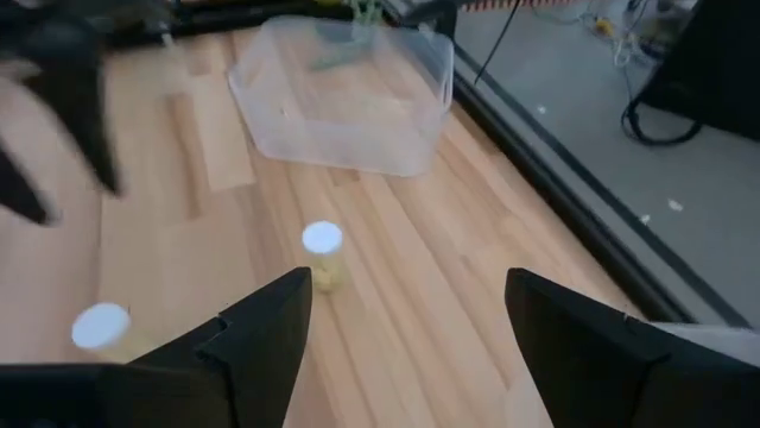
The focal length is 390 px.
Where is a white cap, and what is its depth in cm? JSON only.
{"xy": [323, 235], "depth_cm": 25.9}
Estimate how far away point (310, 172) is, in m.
0.38
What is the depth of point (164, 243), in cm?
32.1
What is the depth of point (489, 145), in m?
0.42
